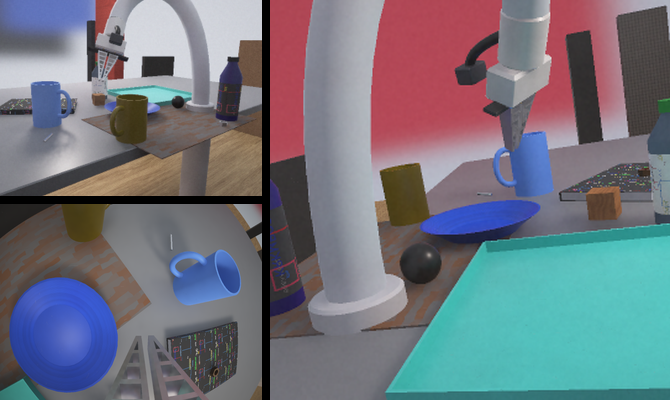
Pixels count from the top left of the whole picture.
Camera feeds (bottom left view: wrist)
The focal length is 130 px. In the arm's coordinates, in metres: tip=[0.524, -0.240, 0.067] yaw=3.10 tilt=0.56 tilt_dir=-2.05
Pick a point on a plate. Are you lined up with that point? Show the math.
Plate: pixel (63, 335)
Where the gripper would land: (121, 333)
Offset right in the picture ≈ -0.088 m
Offset up in the picture ≈ -0.005 m
Picture right, in the arm's axes = (cos(yaw), sin(yaw)) = (cos(3.10), sin(3.10)) = (-0.999, 0.042)
Picture up, in the arm's axes = (-sin(yaw), cos(yaw)) = (-0.042, -0.999)
Move = offset right * picture right + offset up * picture up = -0.088 * (-0.999, 0.042) + (-0.005) * (-0.042, -0.999) = (0.088, 0.001) m
Target = tip + move = (0.524, -0.240) + (0.088, 0.001) = (0.612, -0.239) m
Length of the move = sqrt(0.088^2 + 0.001^2) = 0.088 m
Lined up (within 0.02 m)? 0.088 >= 0.02, so no
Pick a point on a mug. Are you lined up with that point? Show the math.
Mug: pixel (205, 277)
Where the gripper would land: (121, 333)
Offset right in the picture ≈ 0.097 m
Offset up in the picture ≈ 0.071 m
Picture right, in the arm's axes = (cos(yaw), sin(yaw)) = (cos(3.10), sin(3.10)) = (-0.999, 0.042)
Picture up, in the arm's axes = (-sin(yaw), cos(yaw)) = (-0.042, -0.999)
Move = offset right * picture right + offset up * picture up = 0.097 * (-0.999, 0.042) + 0.071 * (-0.042, -0.999) = (-0.100, -0.067) m
Target = tip + move = (0.524, -0.240) + (-0.100, -0.067) = (0.424, -0.307) m
Length of the move = sqrt((-0.100)^2 + (-0.067)^2) = 0.120 m
Lined up (within 0.02 m)? 0.120 >= 0.02, so no
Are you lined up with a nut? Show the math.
Nut: pixel (213, 371)
Where the gripper would land: (121, 333)
Offset right in the picture ≈ 0.184 m
Offset up in the picture ≈ -0.096 m
Picture right, in the arm's axes = (cos(yaw), sin(yaw)) = (cos(3.10), sin(3.10)) = (-0.999, 0.042)
Picture up, in the arm's axes = (-sin(yaw), cos(yaw)) = (-0.042, -0.999)
Move = offset right * picture right + offset up * picture up = 0.184 * (-0.999, 0.042) + (-0.096) * (-0.042, -0.999) = (-0.180, 0.104) m
Target = tip + move = (0.524, -0.240) + (-0.180, 0.104) = (0.344, -0.136) m
Length of the move = sqrt((-0.180)^2 + 0.104^2) = 0.208 m
Lined up (within 0.02 m)? 0.208 >= 0.02, so no
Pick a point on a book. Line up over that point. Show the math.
Book: pixel (206, 354)
Where the gripper would land: (121, 333)
Offset right in the picture ≈ 0.168 m
Offset up in the picture ≈ -0.057 m
Picture right, in the arm's axes = (cos(yaw), sin(yaw)) = (cos(3.10), sin(3.10)) = (-0.999, 0.042)
Picture up, in the arm's axes = (-sin(yaw), cos(yaw)) = (-0.042, -0.999)
Move = offset right * picture right + offset up * picture up = 0.168 * (-0.999, 0.042) + (-0.057) * (-0.042, -0.999) = (-0.165, 0.064) m
Target = tip + move = (0.524, -0.240) + (-0.165, 0.064) = (0.359, -0.176) m
Length of the move = sqrt((-0.165)^2 + 0.064^2) = 0.177 m
Lined up before moving (within 0.02 m)? 0.177 >= 0.02, so no
